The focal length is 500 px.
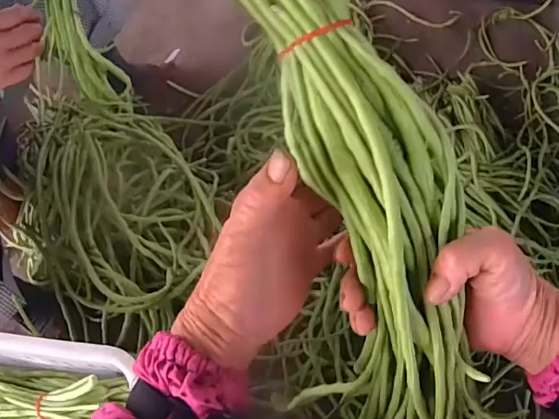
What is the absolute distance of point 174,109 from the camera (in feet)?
3.207

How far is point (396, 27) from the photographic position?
0.988 meters

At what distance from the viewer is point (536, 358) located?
0.280m

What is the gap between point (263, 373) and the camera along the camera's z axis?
2.311 ft

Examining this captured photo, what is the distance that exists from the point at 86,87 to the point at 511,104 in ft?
2.521

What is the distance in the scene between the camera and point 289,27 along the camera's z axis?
0.259 metres

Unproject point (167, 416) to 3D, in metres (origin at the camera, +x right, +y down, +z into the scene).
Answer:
(-0.065, 0.120, 0.271)

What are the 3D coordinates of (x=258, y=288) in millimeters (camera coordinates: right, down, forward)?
(-12, 46, 292)

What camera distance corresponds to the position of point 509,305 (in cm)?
27.6

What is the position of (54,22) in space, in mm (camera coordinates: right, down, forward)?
(-282, -242, 563)

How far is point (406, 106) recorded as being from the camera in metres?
0.262

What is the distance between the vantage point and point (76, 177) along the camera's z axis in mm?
713

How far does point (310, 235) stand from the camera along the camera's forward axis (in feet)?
1.103
